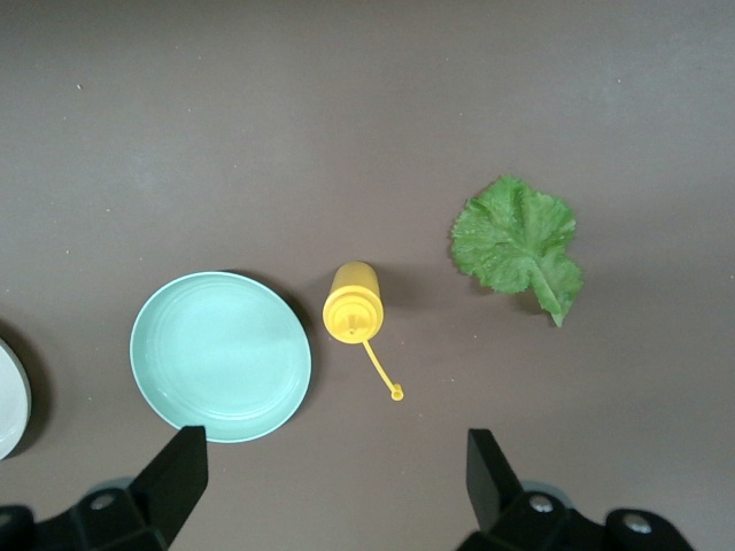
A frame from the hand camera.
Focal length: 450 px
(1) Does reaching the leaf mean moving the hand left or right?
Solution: To line up with the leaf, the gripper must shift right.
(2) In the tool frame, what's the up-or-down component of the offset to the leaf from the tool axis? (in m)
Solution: The up/down move of the end effector in its own frame that lines it up with the leaf is 0.074m up.
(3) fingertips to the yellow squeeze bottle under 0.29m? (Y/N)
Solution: Y
